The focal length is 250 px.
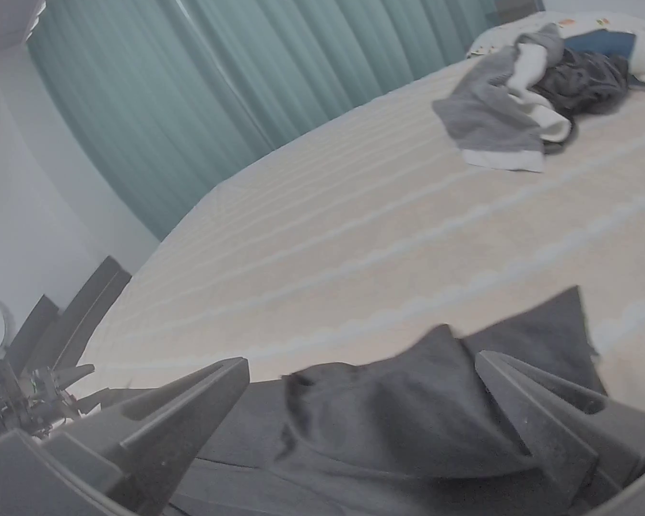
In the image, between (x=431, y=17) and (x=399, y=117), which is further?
(x=431, y=17)

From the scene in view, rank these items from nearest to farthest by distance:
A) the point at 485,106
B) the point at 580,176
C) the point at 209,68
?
the point at 580,176 < the point at 485,106 < the point at 209,68

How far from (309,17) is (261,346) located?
1.60 metres

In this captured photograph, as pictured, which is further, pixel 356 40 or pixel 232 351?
pixel 356 40

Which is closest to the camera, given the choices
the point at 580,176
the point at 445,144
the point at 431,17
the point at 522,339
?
the point at 522,339

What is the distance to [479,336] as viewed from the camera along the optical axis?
0.14m

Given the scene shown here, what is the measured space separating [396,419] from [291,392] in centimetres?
9.1

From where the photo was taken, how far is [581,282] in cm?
11.7

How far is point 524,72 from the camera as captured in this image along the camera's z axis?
181 millimetres

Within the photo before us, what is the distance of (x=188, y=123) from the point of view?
155.0 cm

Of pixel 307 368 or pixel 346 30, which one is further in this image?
pixel 346 30

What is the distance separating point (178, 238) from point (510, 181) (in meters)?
1.09

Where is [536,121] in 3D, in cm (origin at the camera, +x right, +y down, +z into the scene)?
(23.9, -15.2, 19.3)

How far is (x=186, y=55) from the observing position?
3.991 feet

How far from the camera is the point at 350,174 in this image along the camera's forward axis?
1.485 ft

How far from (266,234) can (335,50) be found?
4.338 feet

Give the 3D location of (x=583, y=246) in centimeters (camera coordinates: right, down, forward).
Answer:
(19.7, -0.4, 12.8)

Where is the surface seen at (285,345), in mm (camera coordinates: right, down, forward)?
(-37, 85, 238)

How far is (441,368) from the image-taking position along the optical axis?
132 millimetres

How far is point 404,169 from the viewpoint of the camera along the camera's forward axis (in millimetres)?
353

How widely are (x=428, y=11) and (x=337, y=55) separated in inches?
22.86

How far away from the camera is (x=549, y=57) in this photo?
6.46 inches

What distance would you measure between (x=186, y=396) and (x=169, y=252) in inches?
37.75
